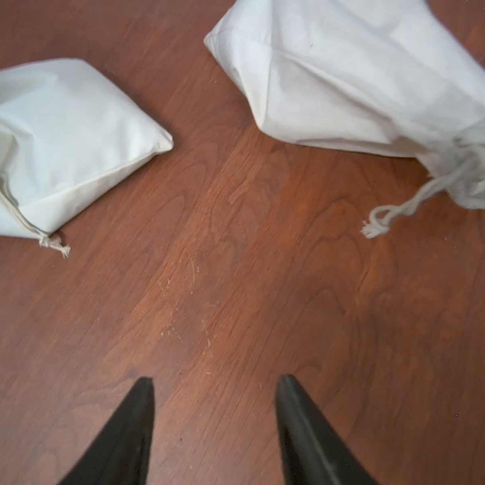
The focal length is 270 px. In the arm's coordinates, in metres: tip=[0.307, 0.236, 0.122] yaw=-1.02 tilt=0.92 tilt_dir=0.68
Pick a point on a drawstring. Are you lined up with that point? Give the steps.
Drawstring: at (49, 241)
Where the gripper would land if lowered vertically: (242, 386)
Error right in the image ≈ -0.179 m
Error up in the image ≈ 0.111 m
Image right, in the arm's axes = (cos(yaw), sin(yaw)) = (cos(-1.02), sin(-1.02)) = (0.523, -0.852)
Image up, in the arm's axes = (-sin(yaw), cos(yaw)) = (0.852, 0.523)
Move = error right * image right + error up * image up = -0.179 * (0.523, -0.852) + 0.111 * (0.852, 0.523) = (0.001, 0.211) m
New position = tip + move = (0.307, 0.236) + (0.001, 0.211) = (0.308, 0.447) m
Length of the move = sqrt(0.001^2 + 0.211^2) = 0.211 m
Lined up (within 0.02 m)? 0.211 >= 0.02, so no
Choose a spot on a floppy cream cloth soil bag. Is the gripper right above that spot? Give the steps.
Floppy cream cloth soil bag: at (46, 135)
Where the gripper would land if lowered vertically: (242, 386)
Error right in the image ≈ -0.162 m
Error up in the image ≈ 0.181 m
Image right, in the arm's axes = (cos(yaw), sin(yaw)) = (cos(-1.02), sin(-1.02)) = (0.523, -0.852)
Image up, in the arm's axes = (-sin(yaw), cos(yaw)) = (0.852, 0.523)
Move = error right * image right + error up * image up = -0.162 * (0.523, -0.852) + 0.181 * (0.852, 0.523) = (0.069, 0.233) m
New position = tip + move = (0.307, 0.236) + (0.069, 0.233) = (0.376, 0.469) m
Length of the move = sqrt(0.069^2 + 0.233^2) = 0.243 m
Lined up (within 0.02 m)? 0.243 >= 0.02, so no
